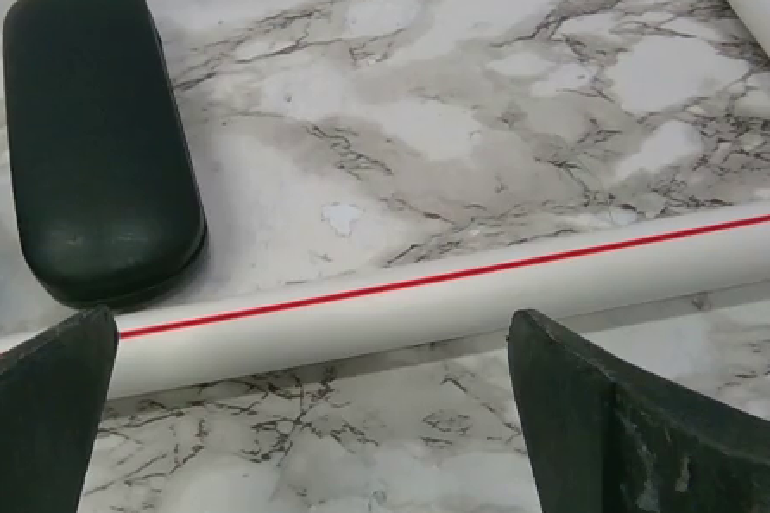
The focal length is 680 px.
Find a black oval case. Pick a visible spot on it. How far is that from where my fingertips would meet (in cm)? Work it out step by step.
Where the fingertips would meet: pixel (306, 328), depth ≈ 14.9 cm
Black oval case: pixel (100, 139), depth ≈ 23.5 cm
Forward = object depth − fingertip depth = 23.5 − 14.9 = 8.6 cm
Right of the fingertips ≈ -7.5 cm
Down from the fingertips ≈ -5.5 cm
Total distance = √(forward² + right² + down²) = √(8.6² + (-7.5)² + (-5.5)²) = 12.7 cm
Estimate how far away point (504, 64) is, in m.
0.287
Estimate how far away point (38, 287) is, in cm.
24.4
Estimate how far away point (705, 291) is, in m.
0.215
